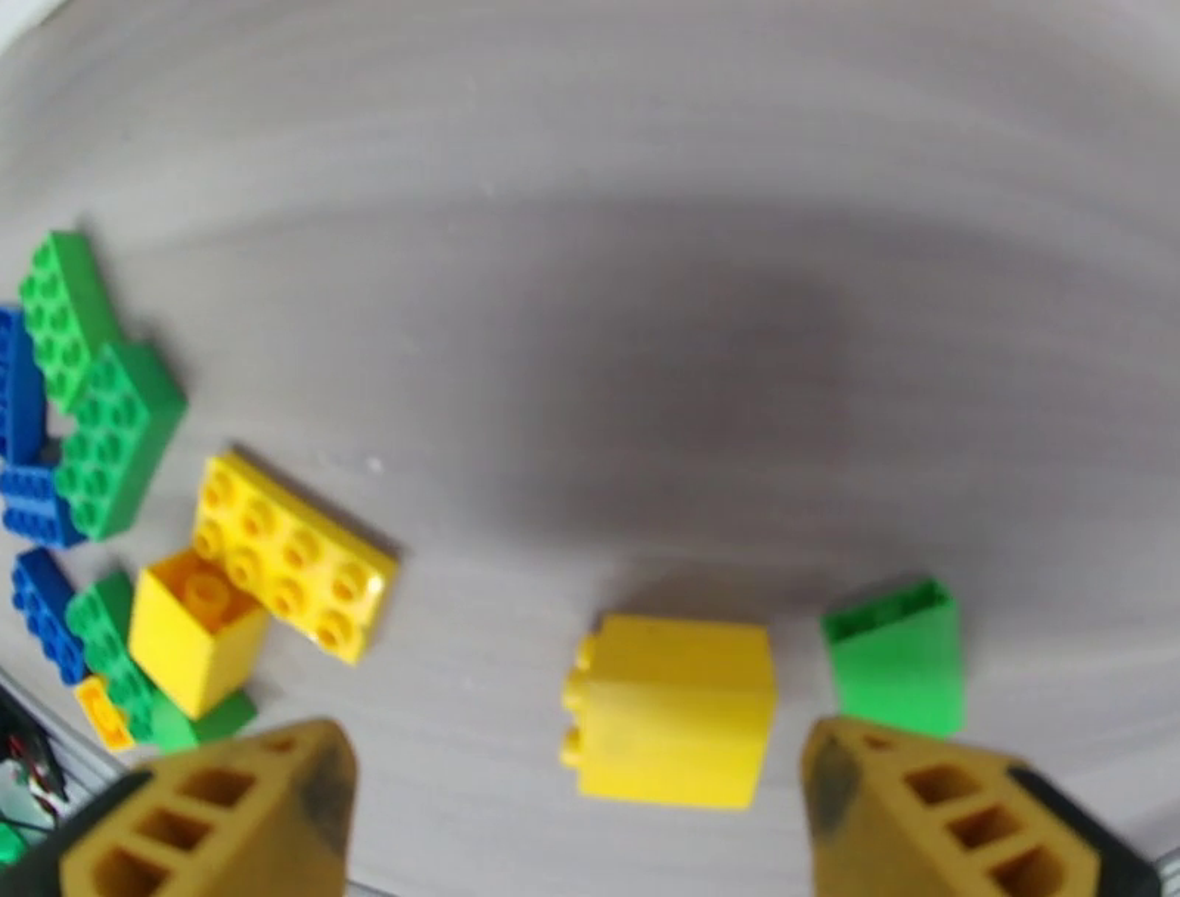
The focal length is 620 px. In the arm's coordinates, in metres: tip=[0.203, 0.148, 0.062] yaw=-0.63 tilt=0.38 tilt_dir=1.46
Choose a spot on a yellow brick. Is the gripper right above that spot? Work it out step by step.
Yellow brick: pixel (670, 708)
Spot straight below the gripper: (618, 696)
Offset right in the image ≈ 0.010 m
Offset up in the image ≈ -0.002 m
Image right, in the arm's axes = (cos(yaw), sin(yaw)) = (cos(-0.63), sin(-0.63)) = (0.808, -0.589)
Image up, in the arm's axes = (-sin(yaw), cos(yaw)) = (0.589, 0.808)
Move = offset right × image right + offset up × image up = 0.010 × (0.808, -0.589) + (-0.002) × (0.589, 0.808) = (0.007, -0.008) m
Target = tip + move = (0.203, 0.148) + (0.007, -0.008) = (0.210, 0.140) m
Distance to move = √(0.007² + (-0.008)²) = 0.011 m
Lined up (within 0.02 m)? 0.011 < 0.02, so yes
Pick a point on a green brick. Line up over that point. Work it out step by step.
Green brick: pixel (894, 655)
Spot straight below the gripper: (618, 696)
Offset right in the image ≈ 0.059 m
Offset up in the image ≈ 0.000 m
Image right, in the arm's axes = (cos(yaw), sin(yaw)) = (cos(-0.63), sin(-0.63)) = (0.808, -0.589)
Image up, in the arm's axes = (-sin(yaw), cos(yaw)) = (0.589, 0.808)
Move = offset right × image right + offset up × image up = 0.059 × (0.808, -0.589) + 0.000 × (0.589, 0.808) = (0.048, -0.035) m
Target = tip + move = (0.203, 0.148) + (0.048, -0.035) = (0.251, 0.113) m
Distance to move = √(0.048² + (-0.035)²) = 0.059 m
Lined up before the move (within 0.02 m)? 0.059 ≥ 0.02, so no
